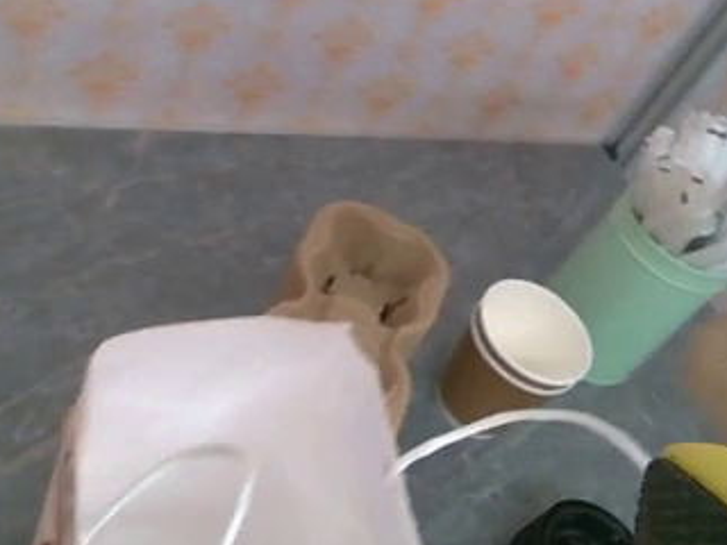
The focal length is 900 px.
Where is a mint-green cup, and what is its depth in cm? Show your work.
Position in the image: (632, 294)
Edges: (572, 252), (670, 337)
Apparent span = sqrt((670 - 572)^2 + (337 - 252)^2) = 130 px
Physical span: about 10.1 cm
Distance = focal length * physical span / apparent span = 900 * 10.1 / 130 = 69.9 cm
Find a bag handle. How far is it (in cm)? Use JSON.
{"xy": [207, 453], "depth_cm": 41.2}
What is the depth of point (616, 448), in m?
0.723
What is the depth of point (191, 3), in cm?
75.3
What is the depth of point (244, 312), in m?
0.699
